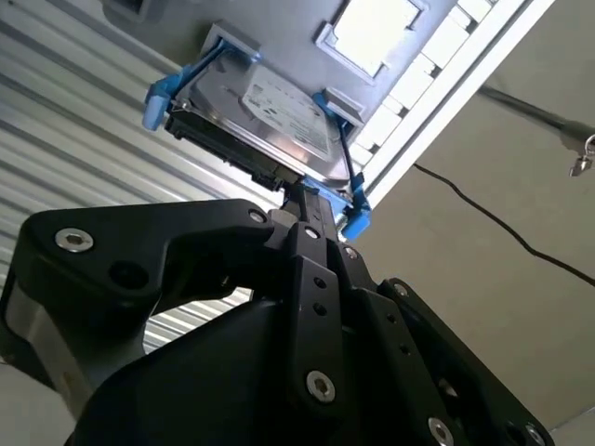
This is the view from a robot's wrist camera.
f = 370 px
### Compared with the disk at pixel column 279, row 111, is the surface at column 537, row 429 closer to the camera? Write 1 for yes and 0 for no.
1

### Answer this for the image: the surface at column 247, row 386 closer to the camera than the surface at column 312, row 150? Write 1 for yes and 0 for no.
1

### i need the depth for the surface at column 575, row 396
It's about 2.038 m away.

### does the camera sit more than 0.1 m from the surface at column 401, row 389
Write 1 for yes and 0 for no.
0

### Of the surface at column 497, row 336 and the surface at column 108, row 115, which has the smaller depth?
It's the surface at column 108, row 115.

